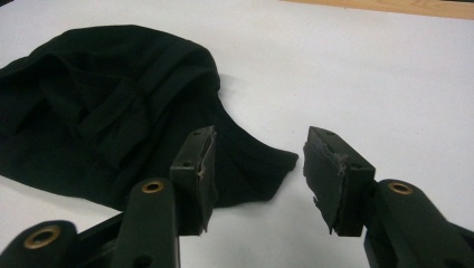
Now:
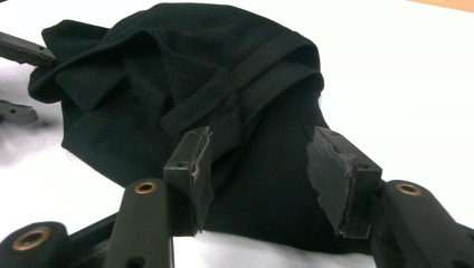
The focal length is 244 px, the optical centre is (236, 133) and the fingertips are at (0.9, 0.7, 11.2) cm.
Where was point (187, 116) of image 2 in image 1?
[100, 121]
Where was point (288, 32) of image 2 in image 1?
[181, 41]
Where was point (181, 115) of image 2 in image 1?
[95, 121]
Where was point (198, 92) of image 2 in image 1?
[107, 100]
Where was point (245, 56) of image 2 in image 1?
[147, 65]
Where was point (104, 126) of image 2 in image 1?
[29, 145]
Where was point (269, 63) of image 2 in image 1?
[168, 68]
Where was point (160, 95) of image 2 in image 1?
[75, 108]
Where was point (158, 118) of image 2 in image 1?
[76, 128]
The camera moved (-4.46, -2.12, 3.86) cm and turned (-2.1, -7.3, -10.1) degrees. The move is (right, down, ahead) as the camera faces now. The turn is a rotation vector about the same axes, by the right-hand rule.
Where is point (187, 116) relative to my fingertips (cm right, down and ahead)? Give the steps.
Match in image 1: (100, 121)
Lens distortion: small
Corrected for the turn = (100, 121) rotated by (2.1, 7.3, 10.1) degrees = (142, 93)
Disparity in x = 142 - 187 = -45 px
Pixels from centre = 142 - 236 = -94 px
Depth = (focal length * move right - pixels from centre * move ahead) / disparity = (244 * (-4.46) - (-94) * 3.86) / (-45) = (-1088.24 - (-362.84)) / (-45) = -725.4 / (-45) = 16.1 cm
Right of the camera = (x - centre x) * depth / focal length = (187 - 236) * 16.1 / 244 = -3.2 cm
Down from the camera = (y - centre y) * depth / focal length = (116 - 133) * 16.1 / 244 = -1.1 cm
Offset = (right, down, depth) - fingertips = (-3.2, -1.1, 16.1) - (0.9, 0.7, 11.2) = (-4.1, -1.8, 4.9) cm
Is that point where the fingertips would close? no
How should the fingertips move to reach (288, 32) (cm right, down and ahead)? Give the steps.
Match in image 1: (181, 41)
Lens distortion: small
Corrected for the turn = (181, 41) rotated by (2.1, 7.3, 10.1) degrees = (230, 27)
Disparity in x = 230 - 288 = -58 px
Pixels from centre = 230 - 236 = -6 px
Depth = (focal length * move right - pixels from centre * move ahead) / disparity = (244 * (-4.46) - (-6) * 3.86) / (-58) = (-1088.24 - (-23.16)) / (-58) = -1065.08 / (-58) = 18.4 cm
Right of the camera = (x - centre x) * depth / focal length = (288 - 236) * 18.4 / 244 = 3.9 cm
Down from the camera = (y - centre y) * depth / focal length = (32 - 133) * 18.4 / 244 = -7.6 cm
Offset = (right, down, depth) - fingertips = (3.9, -7.6, 18.4) - (0.9, 0.7, 11.2) = (3.0, -8.3, 7.2) cm
Is that point where the fingertips would close? no
